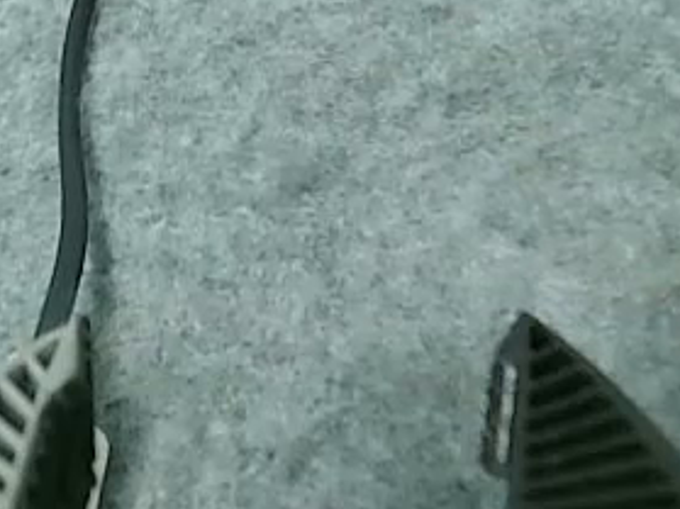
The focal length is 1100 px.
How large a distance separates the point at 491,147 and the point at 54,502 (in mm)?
127

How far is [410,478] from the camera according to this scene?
0.18 m

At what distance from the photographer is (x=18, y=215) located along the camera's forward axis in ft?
0.74

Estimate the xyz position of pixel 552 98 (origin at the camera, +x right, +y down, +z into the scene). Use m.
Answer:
(0.040, -0.029, 0.211)

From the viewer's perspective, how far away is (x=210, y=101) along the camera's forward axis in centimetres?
22.9

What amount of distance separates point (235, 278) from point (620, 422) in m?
0.11

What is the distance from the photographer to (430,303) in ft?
0.65

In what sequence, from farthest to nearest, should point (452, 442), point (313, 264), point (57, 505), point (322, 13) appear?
1. point (322, 13)
2. point (313, 264)
3. point (452, 442)
4. point (57, 505)

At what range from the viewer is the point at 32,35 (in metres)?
0.25

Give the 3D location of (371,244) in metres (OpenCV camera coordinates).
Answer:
(0.006, -0.002, 0.205)

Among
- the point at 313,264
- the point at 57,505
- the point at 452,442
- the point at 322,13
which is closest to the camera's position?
the point at 57,505

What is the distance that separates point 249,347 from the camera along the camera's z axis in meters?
0.20

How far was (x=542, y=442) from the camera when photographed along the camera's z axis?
4.37 inches

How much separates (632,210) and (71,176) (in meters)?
0.11

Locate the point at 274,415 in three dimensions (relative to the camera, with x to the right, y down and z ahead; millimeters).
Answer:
(-11, 28, 193)

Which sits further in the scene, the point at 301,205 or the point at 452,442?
the point at 301,205

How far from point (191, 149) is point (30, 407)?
0.12 meters

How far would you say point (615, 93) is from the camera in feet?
0.69

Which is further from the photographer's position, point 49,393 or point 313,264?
point 313,264

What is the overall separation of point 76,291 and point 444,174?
7.3cm

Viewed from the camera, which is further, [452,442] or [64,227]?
[64,227]

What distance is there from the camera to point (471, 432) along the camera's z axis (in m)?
0.18
